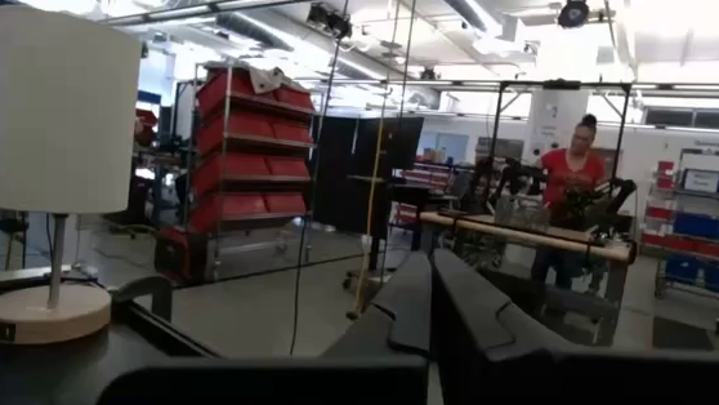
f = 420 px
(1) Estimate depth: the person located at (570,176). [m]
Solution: 2.45 meters
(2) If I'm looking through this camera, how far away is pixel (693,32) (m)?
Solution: 3.58 meters
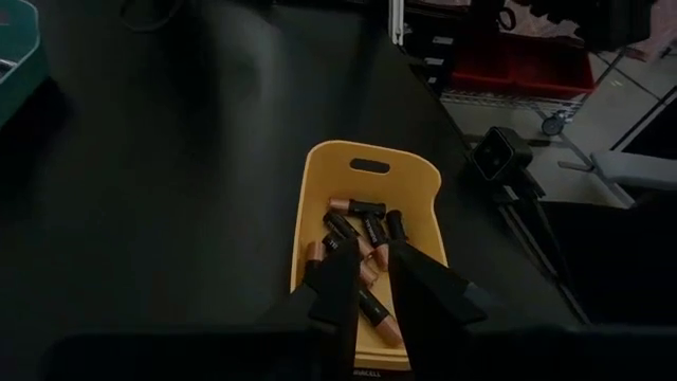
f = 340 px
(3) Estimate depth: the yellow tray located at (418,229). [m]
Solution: 0.27 meters
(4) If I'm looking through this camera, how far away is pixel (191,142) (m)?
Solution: 0.32 meters
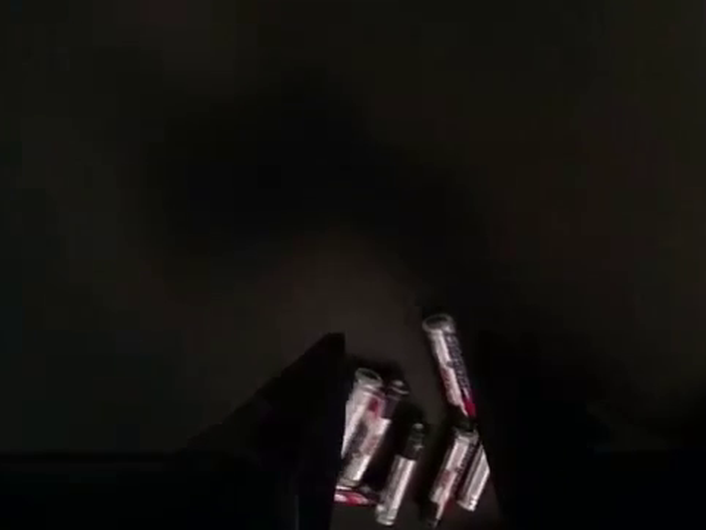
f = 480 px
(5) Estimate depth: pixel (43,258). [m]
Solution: 0.14 meters
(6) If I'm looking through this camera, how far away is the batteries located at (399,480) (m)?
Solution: 0.18 meters
